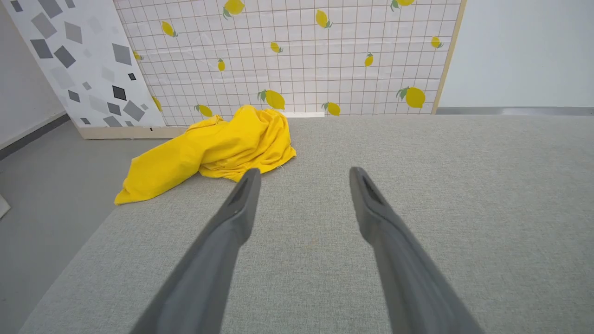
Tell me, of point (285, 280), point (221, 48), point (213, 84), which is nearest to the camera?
point (285, 280)

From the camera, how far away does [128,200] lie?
326mm

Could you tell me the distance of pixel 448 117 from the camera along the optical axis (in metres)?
0.45

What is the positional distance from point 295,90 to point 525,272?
2.854ft

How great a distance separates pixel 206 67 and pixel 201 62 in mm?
27

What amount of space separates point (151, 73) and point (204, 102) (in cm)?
24.3

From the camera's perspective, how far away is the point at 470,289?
0.19m

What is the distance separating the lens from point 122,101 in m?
1.05

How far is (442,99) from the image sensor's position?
1073 mm

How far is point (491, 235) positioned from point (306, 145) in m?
0.26

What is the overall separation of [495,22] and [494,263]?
1.11 m

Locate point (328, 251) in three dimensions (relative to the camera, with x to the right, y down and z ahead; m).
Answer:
(0.032, 0.094, 0.228)

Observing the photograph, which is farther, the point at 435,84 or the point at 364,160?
the point at 435,84

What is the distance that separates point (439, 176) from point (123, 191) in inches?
18.45

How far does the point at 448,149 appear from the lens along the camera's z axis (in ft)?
1.12

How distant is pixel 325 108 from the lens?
97.6cm

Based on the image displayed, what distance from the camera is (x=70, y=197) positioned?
2.853 feet

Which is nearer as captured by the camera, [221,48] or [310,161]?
[310,161]

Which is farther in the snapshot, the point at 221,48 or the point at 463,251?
the point at 221,48

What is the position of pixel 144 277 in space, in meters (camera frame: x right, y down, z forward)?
(-0.157, 0.123, 0.227)

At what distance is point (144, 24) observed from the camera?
2.744 ft

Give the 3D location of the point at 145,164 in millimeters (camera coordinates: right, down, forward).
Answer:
(-233, 9, 345)

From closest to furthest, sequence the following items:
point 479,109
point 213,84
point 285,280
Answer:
point 285,280 → point 213,84 → point 479,109
